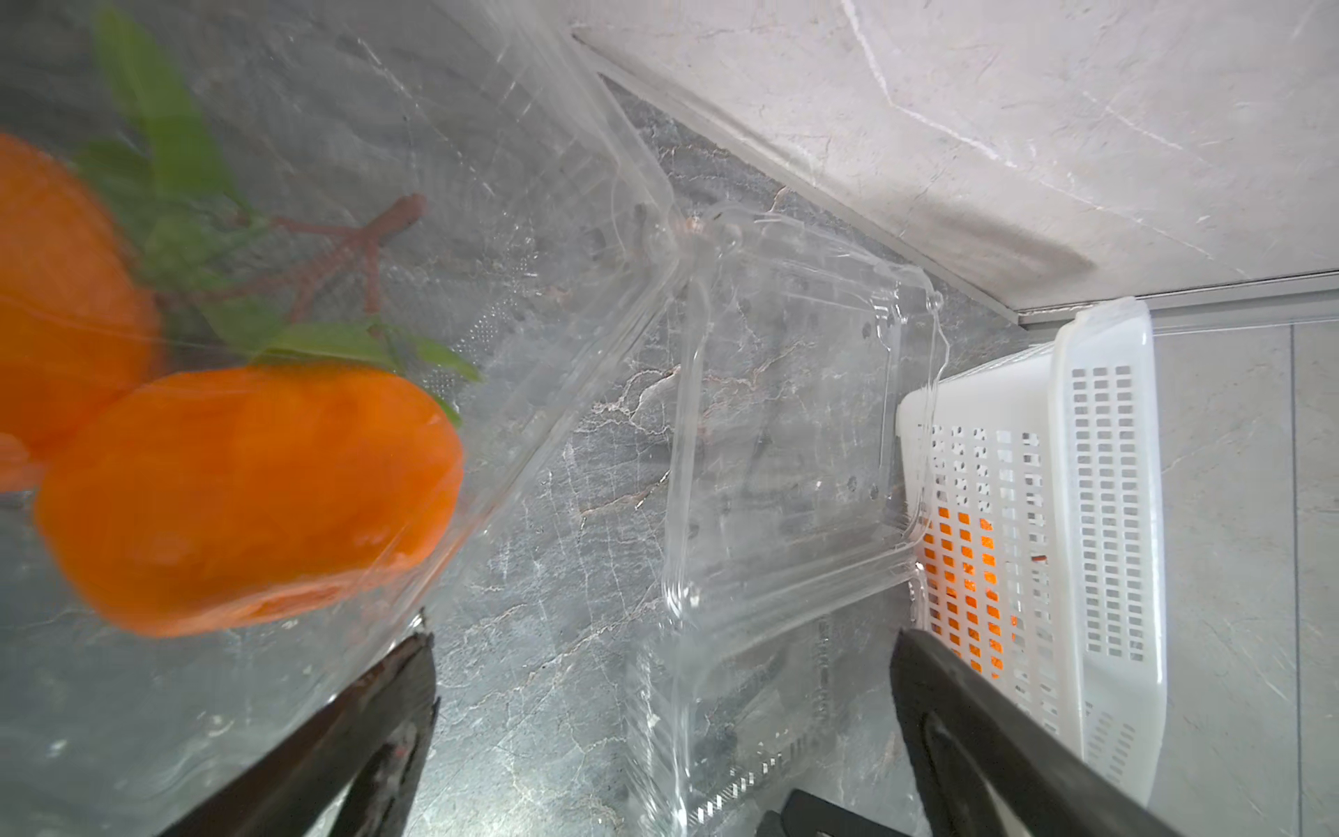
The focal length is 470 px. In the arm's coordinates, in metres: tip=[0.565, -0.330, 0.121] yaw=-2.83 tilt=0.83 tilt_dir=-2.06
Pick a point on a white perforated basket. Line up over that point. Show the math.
White perforated basket: at (1043, 480)
Going straight down, the gripper lands at: (505, 565)
Offset right in the image ≈ 0.250 m
Offset up in the image ≈ 0.020 m
Image right, in the arm's axes = (cos(yaw), sin(yaw)) = (cos(-2.83), sin(-2.83)) = (-0.952, -0.307)
Image up, in the arm's axes = (-sin(yaw), cos(yaw)) = (0.307, -0.952)
Move = offset right × image right + offset up × image up = 0.250 × (-0.952, -0.307) + 0.020 × (0.307, -0.952) = (-0.232, -0.096) m
New position = tip + move = (0.565, -0.330) + (-0.232, -0.096) = (0.333, -0.426) m
Distance to move = √((-0.232)² + (-0.096)²) = 0.251 m
Lined up already (within 0.02 m)? 0.251 ≥ 0.02, so no
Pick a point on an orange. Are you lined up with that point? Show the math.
Orange: at (253, 492)
Going straight down, the gripper lands at: (505, 565)
Offset right in the image ≈ -0.067 m
Offset up in the image ≈ 0.035 m
Image right, in the arm's axes = (cos(yaw), sin(yaw)) = (cos(-2.83), sin(-2.83)) = (-0.952, -0.307)
Image up, in the arm's axes = (-sin(yaw), cos(yaw)) = (0.307, -0.952)
Move = offset right × image right + offset up × image up = -0.067 × (-0.952, -0.307) + 0.035 × (0.307, -0.952) = (0.075, -0.013) m
New position = tip + move = (0.565, -0.330) + (0.075, -0.013) = (0.640, -0.343) m
Distance to move = √(0.075² + (-0.013)²) = 0.076 m
Lined up (within 0.02 m)? 0.076 ≥ 0.02, so no
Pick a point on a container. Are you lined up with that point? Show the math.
Container: at (811, 326)
Going straight down, the gripper lands at: (505, 565)
Offset right in the image ≈ 0.178 m
Offset up in the image ≈ 0.105 m
Image right, in the arm's axes = (cos(yaw), sin(yaw)) = (cos(-2.83), sin(-2.83)) = (-0.952, -0.307)
Image up, in the arm's axes = (-sin(yaw), cos(yaw)) = (0.307, -0.952)
Move = offset right × image right + offset up × image up = 0.178 × (-0.952, -0.307) + 0.105 × (0.307, -0.952) = (-0.137, -0.155) m
New position = tip + move = (0.565, -0.330) + (-0.137, -0.155) = (0.428, -0.485) m
Distance to move = √((-0.137)² + (-0.155)²) = 0.207 m
Lined up (within 0.02 m)? 0.207 ≥ 0.02, so no
